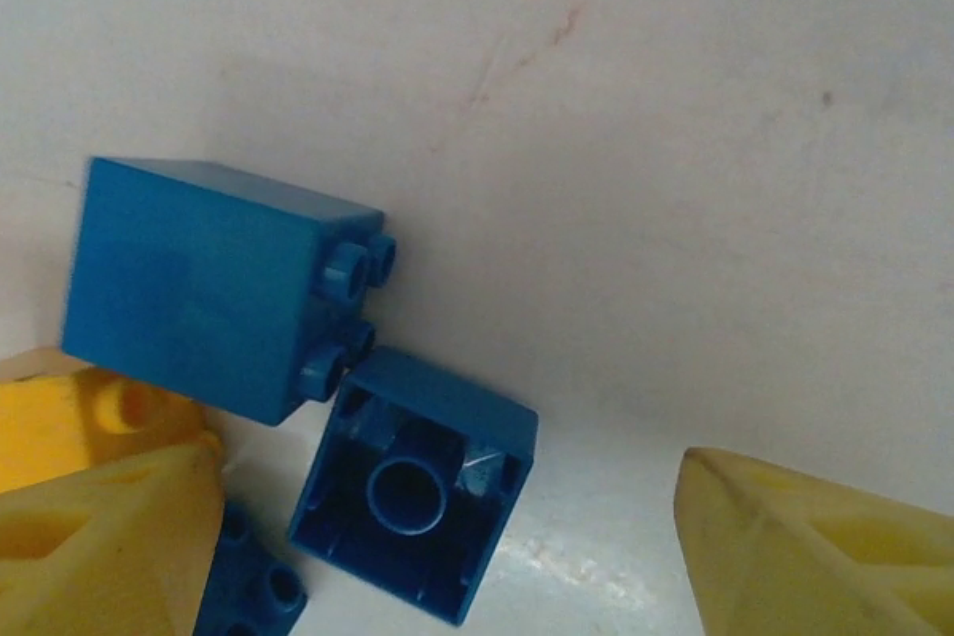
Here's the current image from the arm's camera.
Which way should I jog the tool to line it up with the blue brick at (255, 596), left or right? Tell me briefly.

Left, judging by the image.

Horizontal alignment with the yellow two-by-two block at (7, 435) requires moving which way, left or right? Tell me briefly.

Pretty sure it's left.

vertical gripper-frame offset to the blue brick at (255, 596) in millimetres? Tell me briefly.

You need 36 mm down.

What advance is still needed to bring the fingertips level with the yellow two-by-two block at (7, 435) in millimetres? Tell me briefly.

Around 8 mm forward.

